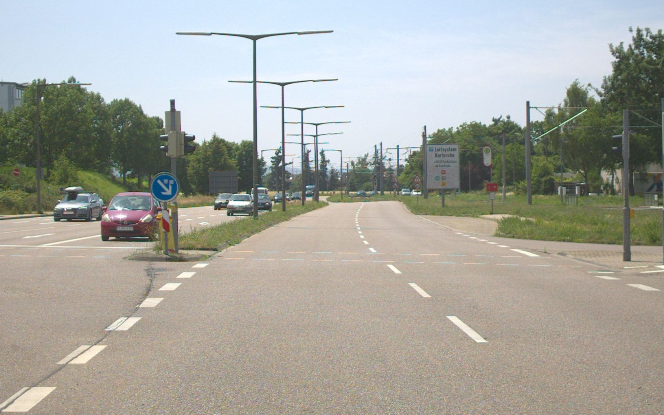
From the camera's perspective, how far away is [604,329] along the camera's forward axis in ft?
49.7

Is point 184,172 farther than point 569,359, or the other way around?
point 184,172

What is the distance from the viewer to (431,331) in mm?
14906

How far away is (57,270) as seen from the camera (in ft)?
85.0

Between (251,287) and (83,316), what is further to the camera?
(251,287)

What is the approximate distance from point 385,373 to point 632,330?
476cm

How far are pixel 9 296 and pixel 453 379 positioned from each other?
33.0 ft

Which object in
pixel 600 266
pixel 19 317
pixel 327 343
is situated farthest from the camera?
pixel 600 266

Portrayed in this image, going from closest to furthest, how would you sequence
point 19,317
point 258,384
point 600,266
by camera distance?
1. point 258,384
2. point 19,317
3. point 600,266

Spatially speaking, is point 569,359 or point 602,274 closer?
point 569,359

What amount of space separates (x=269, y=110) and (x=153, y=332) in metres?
49.1

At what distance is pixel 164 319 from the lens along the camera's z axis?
16.2 m

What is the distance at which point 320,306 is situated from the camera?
715 inches

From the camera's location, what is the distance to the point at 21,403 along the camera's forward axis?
385 inches

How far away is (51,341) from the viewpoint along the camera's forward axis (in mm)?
13724

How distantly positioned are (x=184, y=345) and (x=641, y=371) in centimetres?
455

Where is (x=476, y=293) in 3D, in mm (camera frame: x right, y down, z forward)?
(2183, 1292, 20368)

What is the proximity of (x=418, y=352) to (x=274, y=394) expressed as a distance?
2946 millimetres

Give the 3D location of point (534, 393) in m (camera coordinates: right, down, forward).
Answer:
(1.56, 1.42, 10.37)

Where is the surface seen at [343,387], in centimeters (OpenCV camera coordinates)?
(8, 140, 1050)

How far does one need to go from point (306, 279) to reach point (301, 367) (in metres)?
11.8

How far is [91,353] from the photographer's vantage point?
12762 millimetres

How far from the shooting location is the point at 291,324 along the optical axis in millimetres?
15591
